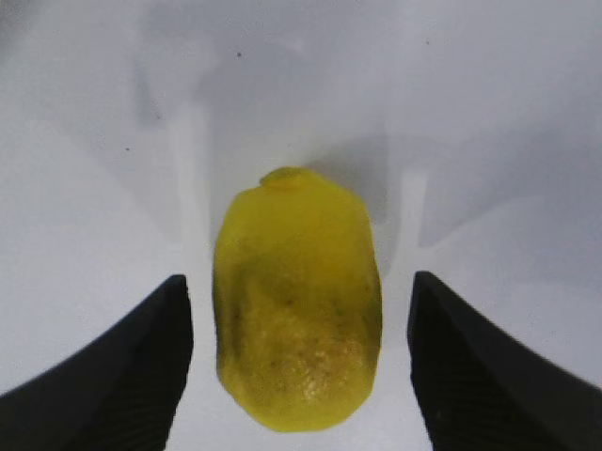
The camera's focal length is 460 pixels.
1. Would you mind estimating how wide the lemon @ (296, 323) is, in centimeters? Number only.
3.9
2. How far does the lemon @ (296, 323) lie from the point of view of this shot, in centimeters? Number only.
9.8
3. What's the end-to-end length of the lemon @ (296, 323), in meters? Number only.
0.061
